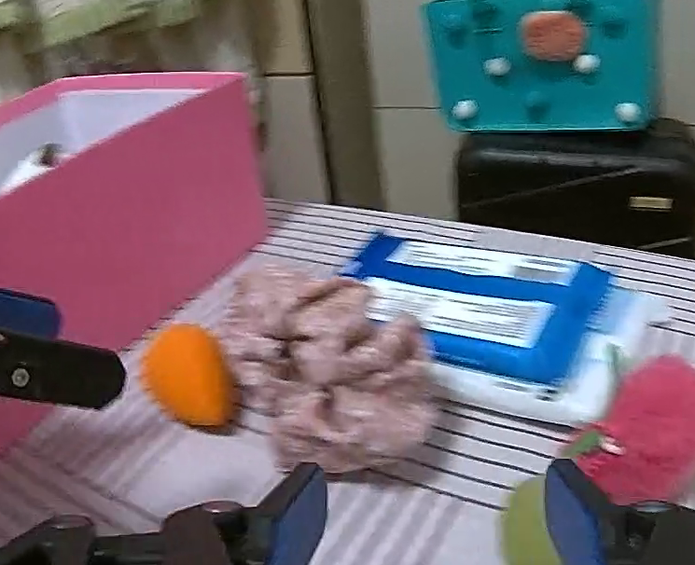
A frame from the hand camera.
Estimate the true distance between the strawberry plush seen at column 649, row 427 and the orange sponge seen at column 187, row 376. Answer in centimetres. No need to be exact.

19 centimetres.

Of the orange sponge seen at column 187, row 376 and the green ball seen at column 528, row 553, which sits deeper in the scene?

The orange sponge.

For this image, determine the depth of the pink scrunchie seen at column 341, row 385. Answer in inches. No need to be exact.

10 inches.

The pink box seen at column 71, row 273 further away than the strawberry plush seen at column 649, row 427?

Yes.

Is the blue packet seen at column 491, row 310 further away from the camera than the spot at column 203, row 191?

No.

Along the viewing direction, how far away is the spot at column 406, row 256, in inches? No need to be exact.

14 inches.

